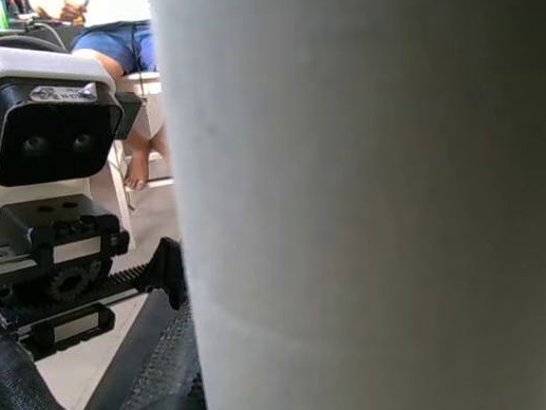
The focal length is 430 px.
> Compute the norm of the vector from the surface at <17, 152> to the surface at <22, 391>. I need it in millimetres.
77 millimetres
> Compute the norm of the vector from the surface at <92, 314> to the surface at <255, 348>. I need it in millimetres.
160 millimetres
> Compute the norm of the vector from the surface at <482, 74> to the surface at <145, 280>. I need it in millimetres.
197 millimetres
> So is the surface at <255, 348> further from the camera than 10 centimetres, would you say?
no
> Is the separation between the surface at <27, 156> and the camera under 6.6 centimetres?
no
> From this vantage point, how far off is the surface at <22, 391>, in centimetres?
13.2 centimetres
